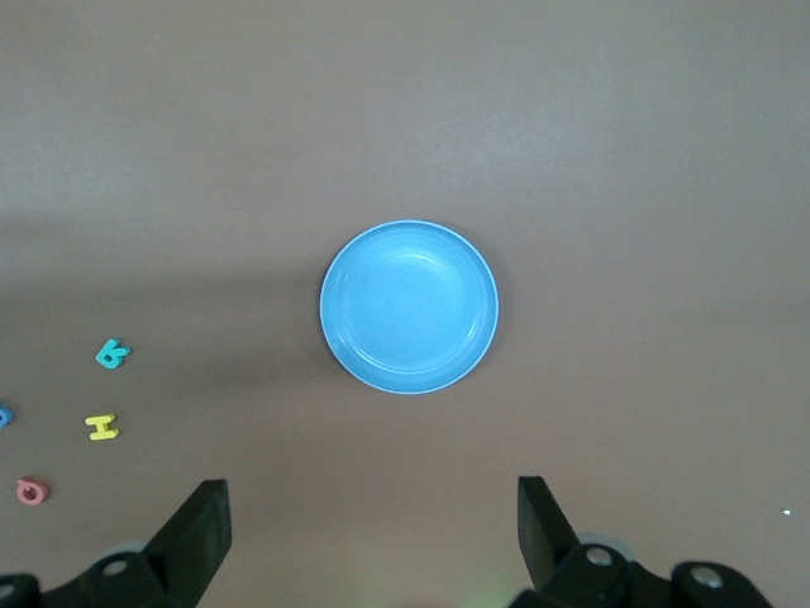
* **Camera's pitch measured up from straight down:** 12°
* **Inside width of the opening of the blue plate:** 0.186 m
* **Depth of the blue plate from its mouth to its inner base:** 0.019 m
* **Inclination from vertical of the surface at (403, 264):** 90°
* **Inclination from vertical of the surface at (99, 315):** 90°
